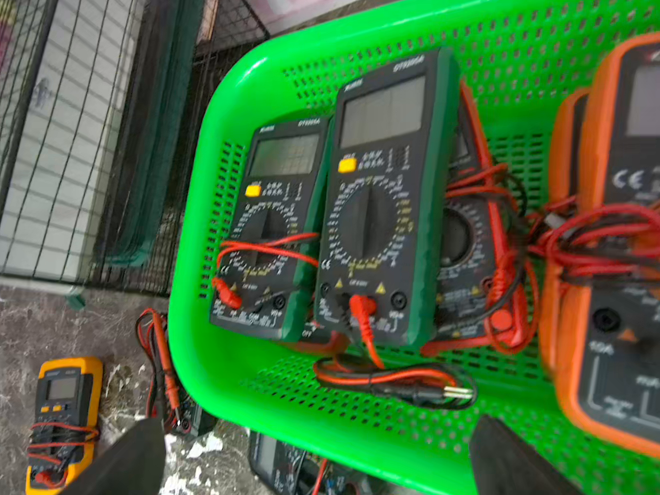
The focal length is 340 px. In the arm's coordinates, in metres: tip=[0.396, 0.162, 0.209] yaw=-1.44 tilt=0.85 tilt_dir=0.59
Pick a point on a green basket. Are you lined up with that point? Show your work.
Green basket: at (531, 24)
Where the gripper would land, going straight down: (408, 394)
Error right in the image ≈ 0.089 m
Error up in the image ≈ 0.198 m
Image right, in the arm's axes = (cos(yaw), sin(yaw)) = (cos(-1.44), sin(-1.44)) = (0.130, -0.991)
Image up, in the arm's axes = (-sin(yaw), cos(yaw)) = (0.991, 0.130)
Move = error right · image right + error up · image up = 0.089 · (0.130, -0.991) + 0.198 · (0.991, 0.130) = (0.208, -0.062) m
Target = tip + move = (0.396, 0.162) + (0.208, -0.062) = (0.604, 0.100) m
Length of the move = √(0.208² + (-0.062)²) = 0.217 m
Lined up (within 0.02 m)? 0.217 ≥ 0.02, so no
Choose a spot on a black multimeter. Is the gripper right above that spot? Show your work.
Black multimeter: at (395, 124)
Where the gripper would land, going straight down: (408, 394)
Error right in the image ≈ 0.008 m (as if seen from straight overhead; perspective puts the point's pixel left of the landing spot)
Error up in the image ≈ 0.149 m
Image right, in the arm's axes = (cos(yaw), sin(yaw)) = (cos(-1.44), sin(-1.44)) = (0.130, -0.991)
Image up, in the arm's axes = (-sin(yaw), cos(yaw)) = (0.991, 0.130)
Move = error right · image right + error up · image up = 0.008 · (0.130, -0.991) + 0.149 · (0.991, 0.130) = (0.149, 0.011) m
Target = tip + move = (0.396, 0.162) + (0.149, 0.011) = (0.545, 0.173) m
Length of the move = √(0.149² + 0.011²) = 0.149 m
Lined up (within 0.02 m)? 0.149 ≥ 0.02, so no
